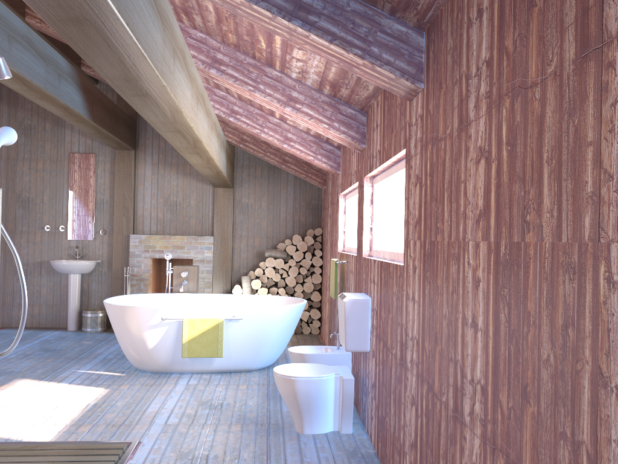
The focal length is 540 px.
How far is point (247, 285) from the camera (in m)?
7.08
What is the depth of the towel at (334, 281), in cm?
504.2
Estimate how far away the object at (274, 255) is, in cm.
724.3
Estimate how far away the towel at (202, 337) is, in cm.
482.6
